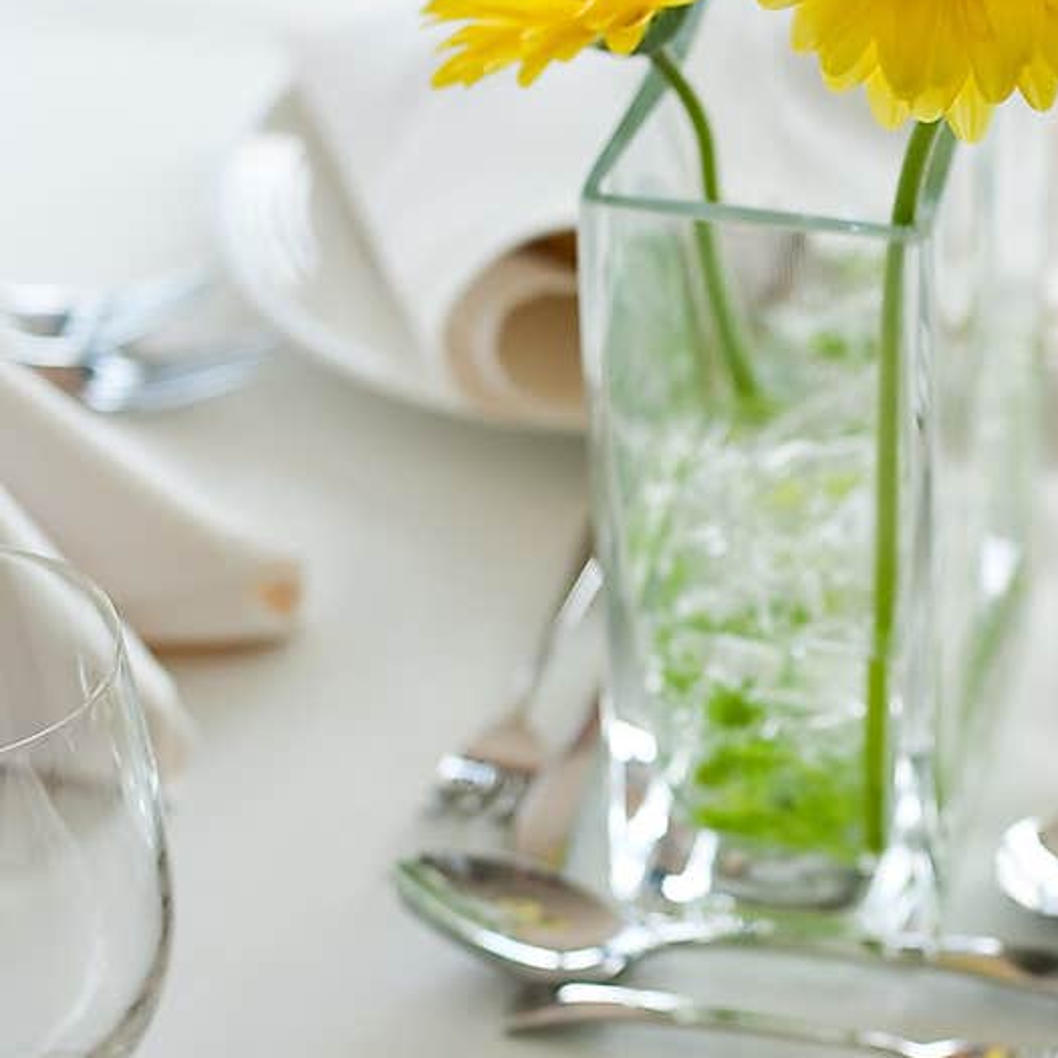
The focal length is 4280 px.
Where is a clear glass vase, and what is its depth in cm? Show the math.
Location: (803, 486)
Edge pixels: (770, 23), (778, 915)
Apparent size = sqrt((778 - 770)**2 + (915 - 23)**2) = 892 px
Actual size ~ 19.4 cm
Depth = focal length * actual size / apparent size = 4280 * 19.4 / 892 = 93.1 cm
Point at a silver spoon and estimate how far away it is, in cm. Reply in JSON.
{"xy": [619, 944], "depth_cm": 92.9}
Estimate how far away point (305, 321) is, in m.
1.106
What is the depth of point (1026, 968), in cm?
92.8
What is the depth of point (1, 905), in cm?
81.7
